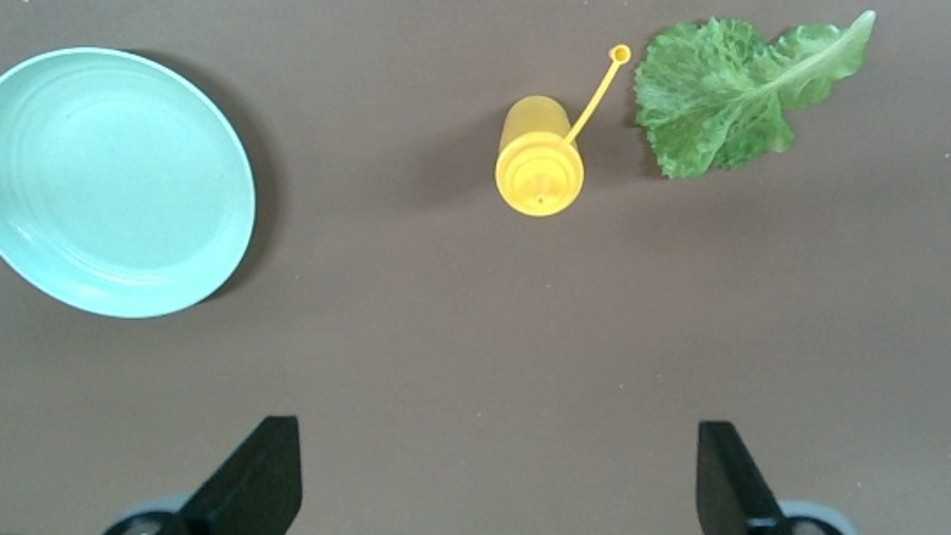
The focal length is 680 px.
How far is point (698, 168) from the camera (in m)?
0.487
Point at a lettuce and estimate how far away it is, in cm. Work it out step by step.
Pixel: (747, 91)
Endpoints: (635, 100), (829, 93)
Span in the image = sqrt((829 - 635)**2 + (100 - 93)**2) = 194 px
Physical span ~ 13.9 cm
Depth = focal length * physical span / span in the image = 680 * 13.9 / 194 = 48.7 cm
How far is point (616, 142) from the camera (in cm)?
50.7
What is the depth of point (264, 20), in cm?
47.2
